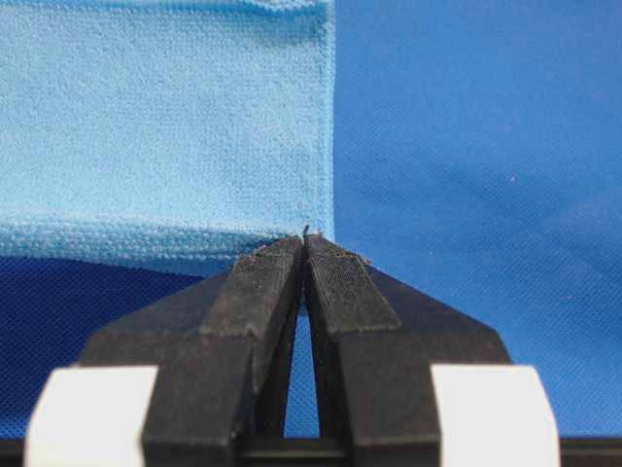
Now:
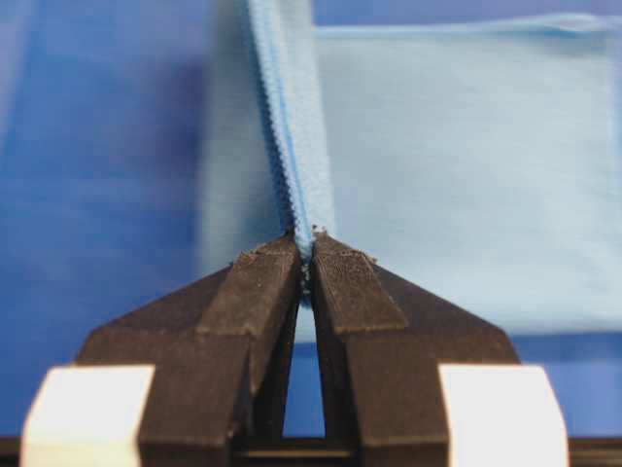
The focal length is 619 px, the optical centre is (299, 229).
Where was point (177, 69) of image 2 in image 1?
out of view
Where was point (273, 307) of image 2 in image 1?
on the gripper
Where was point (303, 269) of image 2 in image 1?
moved
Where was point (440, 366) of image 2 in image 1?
on the gripper
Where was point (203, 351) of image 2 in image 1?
on the gripper
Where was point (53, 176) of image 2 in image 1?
out of view
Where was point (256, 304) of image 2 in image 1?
on the gripper
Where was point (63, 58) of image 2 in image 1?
out of view
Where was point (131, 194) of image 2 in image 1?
out of view
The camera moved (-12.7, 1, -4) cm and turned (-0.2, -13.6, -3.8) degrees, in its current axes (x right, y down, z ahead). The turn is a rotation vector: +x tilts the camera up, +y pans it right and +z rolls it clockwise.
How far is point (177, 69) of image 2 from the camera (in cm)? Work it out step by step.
In image 1: out of view, so can't triangulate
Estimated depth ≈ 25.8 cm
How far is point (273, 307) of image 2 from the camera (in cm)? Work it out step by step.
In image 1: it moves with the camera, so can't triangulate
Estimated depth ≈ 10.9 cm
